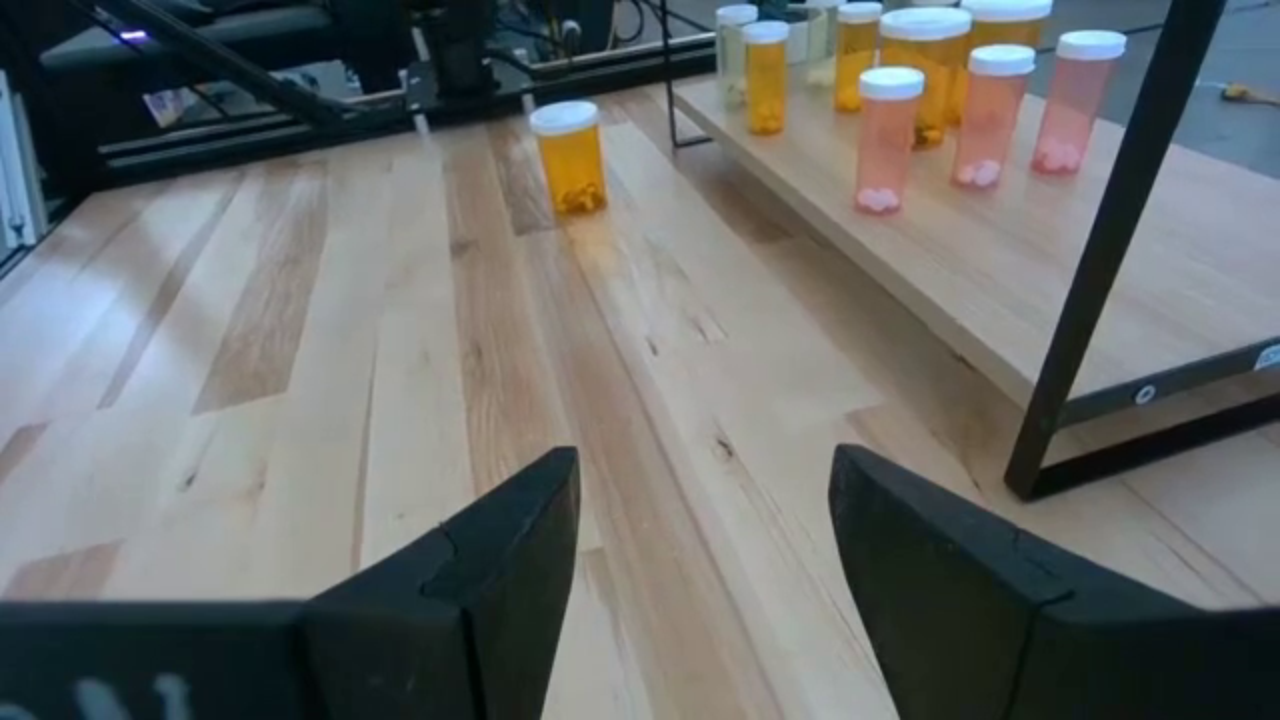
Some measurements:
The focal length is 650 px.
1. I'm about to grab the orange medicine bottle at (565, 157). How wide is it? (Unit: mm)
40 mm
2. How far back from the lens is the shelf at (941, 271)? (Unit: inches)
10.6 in
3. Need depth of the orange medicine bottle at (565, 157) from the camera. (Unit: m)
0.434 m
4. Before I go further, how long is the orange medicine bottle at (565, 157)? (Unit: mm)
74 mm
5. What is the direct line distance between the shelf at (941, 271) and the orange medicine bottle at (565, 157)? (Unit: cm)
26.2 cm
